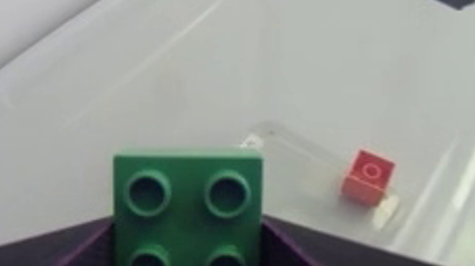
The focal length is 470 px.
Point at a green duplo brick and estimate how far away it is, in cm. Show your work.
Location: (189, 220)
Opposite edges: (114, 222), (260, 222)
Apparent span = 260 - 114 = 146 px
Physical span ~ 3.2 cm
Depth = focal length * physical span / apparent span = 470 * 3.2 / 146 = 10.3 cm
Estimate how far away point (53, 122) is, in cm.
22.7
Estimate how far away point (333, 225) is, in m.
0.325
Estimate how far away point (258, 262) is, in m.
0.099
